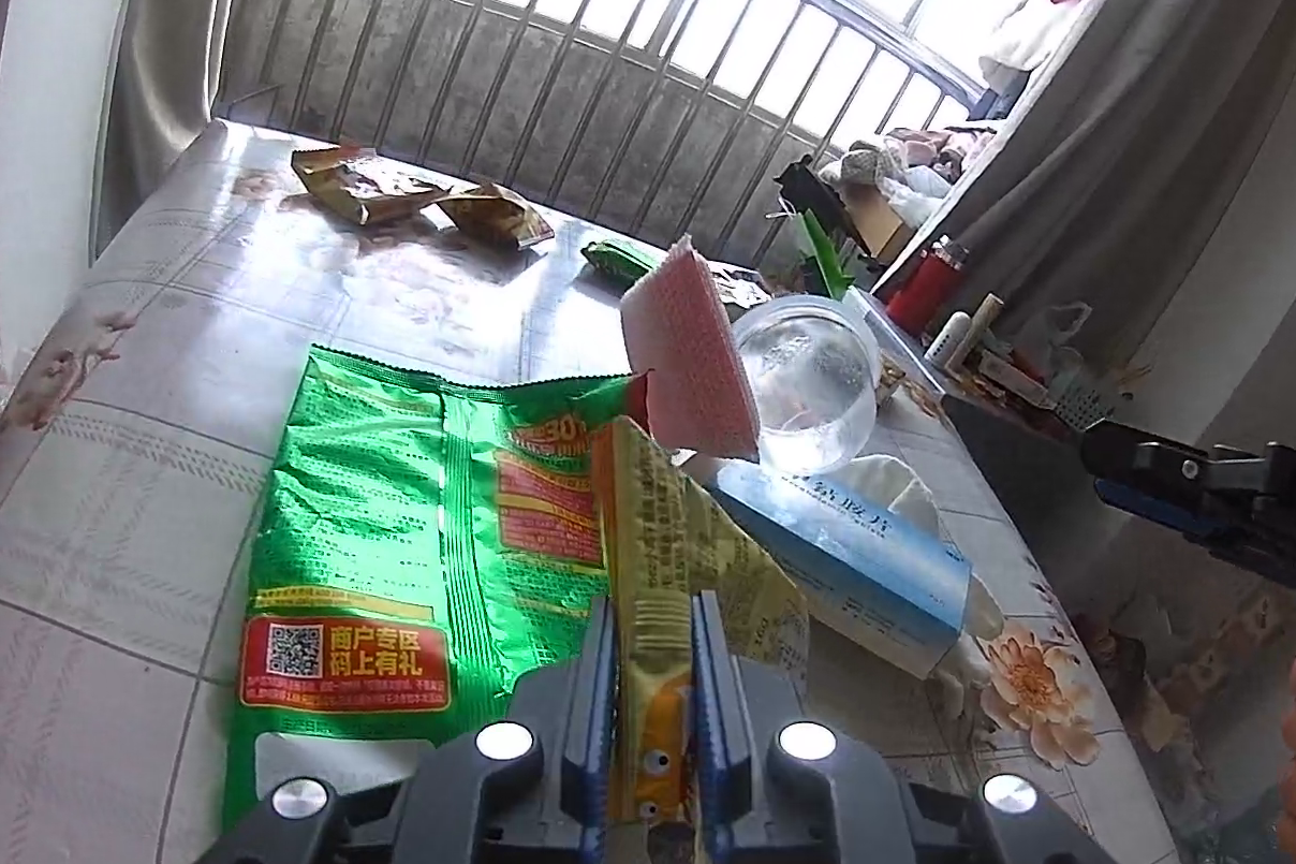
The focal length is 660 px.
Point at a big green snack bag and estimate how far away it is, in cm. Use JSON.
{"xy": [385, 551], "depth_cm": 20.5}
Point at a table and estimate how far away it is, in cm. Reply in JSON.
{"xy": [104, 595], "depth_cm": 15.2}
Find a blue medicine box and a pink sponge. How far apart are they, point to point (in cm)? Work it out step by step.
Blue medicine box: at (844, 562), depth ≈ 26.0 cm
Pink sponge: at (691, 370), depth ≈ 25.6 cm
Difference across the image ≈ 10.0 cm
Depth difference = 26.0 - 25.6 = 0.4 cm
Straight-line distance = √(difference across the image² + depth difference²) = √(10.0² + 0.4²) = 10.0 cm
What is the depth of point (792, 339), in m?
0.298
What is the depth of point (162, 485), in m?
0.192
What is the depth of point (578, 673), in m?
0.092
